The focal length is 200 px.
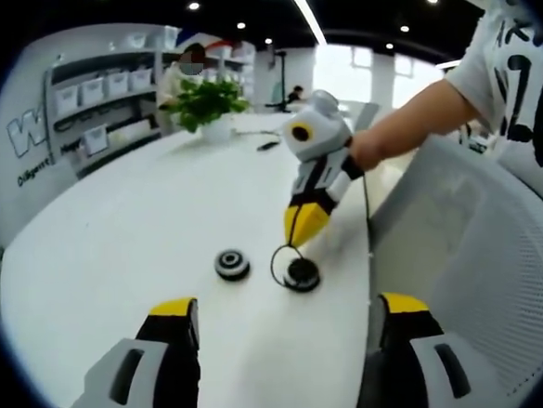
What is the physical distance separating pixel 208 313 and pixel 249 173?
37.0 cm

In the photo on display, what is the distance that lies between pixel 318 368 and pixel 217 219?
0.27 m

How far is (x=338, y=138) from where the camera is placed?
217 mm

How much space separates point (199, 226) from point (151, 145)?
95.9cm

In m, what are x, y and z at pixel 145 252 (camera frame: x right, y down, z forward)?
(-0.203, 0.075, 0.262)

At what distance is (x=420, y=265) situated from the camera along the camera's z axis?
0.597 ft

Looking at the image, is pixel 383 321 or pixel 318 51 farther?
pixel 318 51

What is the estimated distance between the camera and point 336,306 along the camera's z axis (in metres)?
0.19

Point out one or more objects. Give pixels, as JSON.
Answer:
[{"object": "thin black rubber ring", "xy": [272, 263]}]

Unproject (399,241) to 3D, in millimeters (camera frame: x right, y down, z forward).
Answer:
(186, 54, 242)

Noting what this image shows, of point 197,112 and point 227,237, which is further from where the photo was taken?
point 197,112

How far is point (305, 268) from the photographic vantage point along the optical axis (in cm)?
21.4

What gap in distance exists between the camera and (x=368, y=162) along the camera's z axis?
26.4cm

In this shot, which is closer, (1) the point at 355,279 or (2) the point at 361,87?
(1) the point at 355,279

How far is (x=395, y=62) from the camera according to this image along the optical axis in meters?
3.10

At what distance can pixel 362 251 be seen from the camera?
255mm

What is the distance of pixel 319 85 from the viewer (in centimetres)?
383.6

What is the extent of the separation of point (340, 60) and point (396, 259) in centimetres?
493.2
